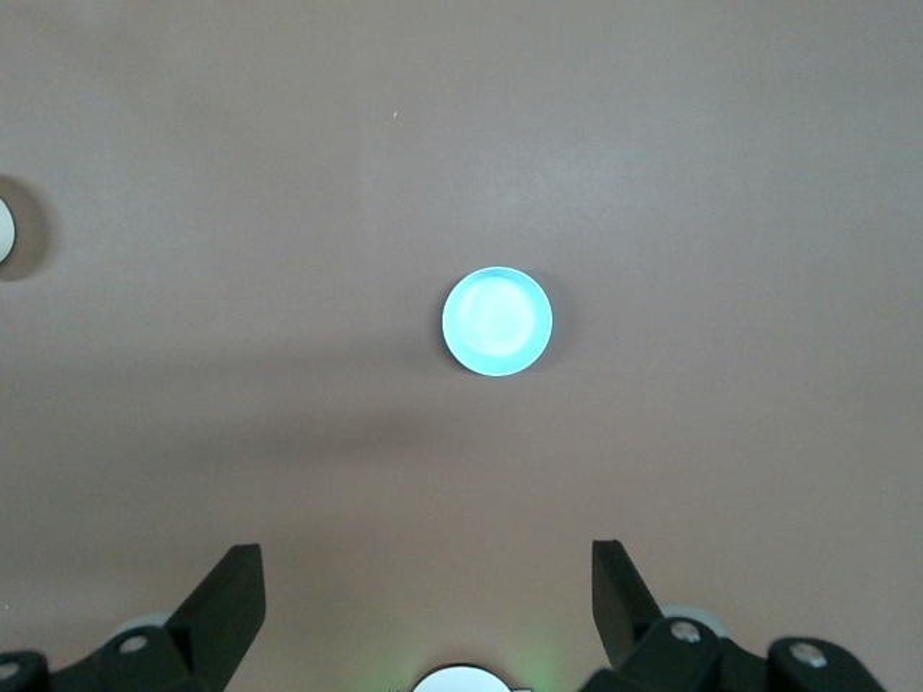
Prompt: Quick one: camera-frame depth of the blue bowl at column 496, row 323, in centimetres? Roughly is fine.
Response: 64

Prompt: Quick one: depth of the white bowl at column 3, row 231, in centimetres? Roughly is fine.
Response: 61

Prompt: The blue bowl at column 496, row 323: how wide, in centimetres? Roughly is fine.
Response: 12

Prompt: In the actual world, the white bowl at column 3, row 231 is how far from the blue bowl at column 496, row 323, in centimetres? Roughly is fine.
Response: 56

